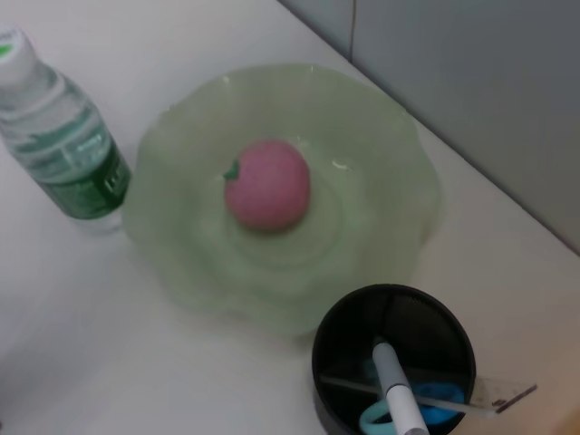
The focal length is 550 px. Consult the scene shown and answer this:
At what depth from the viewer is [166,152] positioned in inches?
16.24

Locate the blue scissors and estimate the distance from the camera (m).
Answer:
[440,416], 0.277 m

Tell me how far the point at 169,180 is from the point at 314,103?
5.10 inches

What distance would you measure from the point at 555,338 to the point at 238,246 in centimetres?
23.5

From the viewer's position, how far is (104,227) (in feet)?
1.389

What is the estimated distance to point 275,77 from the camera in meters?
0.430

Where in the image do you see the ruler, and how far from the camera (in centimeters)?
(434,396), 29.0 centimeters

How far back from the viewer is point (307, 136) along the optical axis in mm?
449

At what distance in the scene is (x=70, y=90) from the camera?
33.0 cm

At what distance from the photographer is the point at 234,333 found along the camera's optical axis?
392 mm

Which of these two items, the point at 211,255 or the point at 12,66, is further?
the point at 211,255

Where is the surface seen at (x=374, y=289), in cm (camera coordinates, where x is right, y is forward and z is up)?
(4.2, 29.6, -3.8)

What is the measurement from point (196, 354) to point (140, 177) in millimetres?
132

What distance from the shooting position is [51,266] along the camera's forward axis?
0.418 metres

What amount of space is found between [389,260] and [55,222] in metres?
0.261

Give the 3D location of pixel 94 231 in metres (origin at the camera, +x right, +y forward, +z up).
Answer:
(-0.157, 0.432, -0.010)

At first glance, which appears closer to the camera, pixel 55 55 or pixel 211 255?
pixel 211 255

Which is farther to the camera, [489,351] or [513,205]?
[513,205]

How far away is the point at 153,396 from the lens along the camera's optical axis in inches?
14.73
